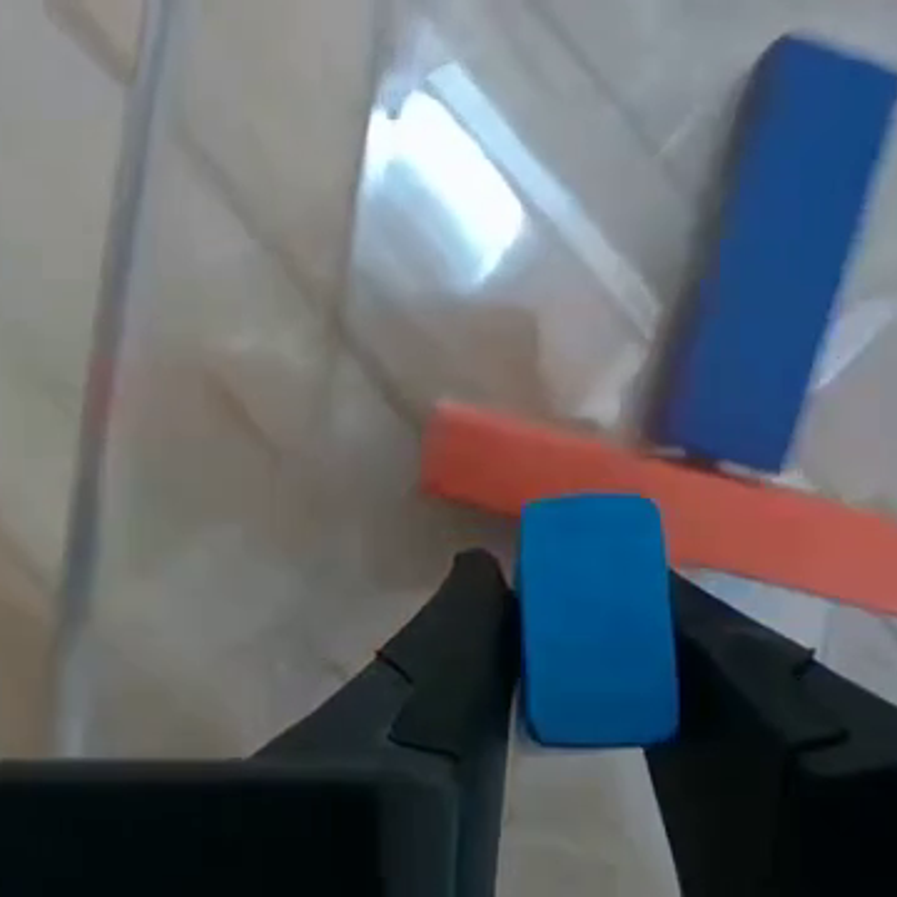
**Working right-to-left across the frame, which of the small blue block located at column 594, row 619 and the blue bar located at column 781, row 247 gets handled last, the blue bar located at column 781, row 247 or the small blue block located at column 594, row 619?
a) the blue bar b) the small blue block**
b

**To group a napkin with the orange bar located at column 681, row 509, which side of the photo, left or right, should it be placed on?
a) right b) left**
a

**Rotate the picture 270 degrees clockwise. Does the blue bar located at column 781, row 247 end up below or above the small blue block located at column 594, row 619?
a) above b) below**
a

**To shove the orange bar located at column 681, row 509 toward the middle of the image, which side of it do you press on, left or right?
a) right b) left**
a

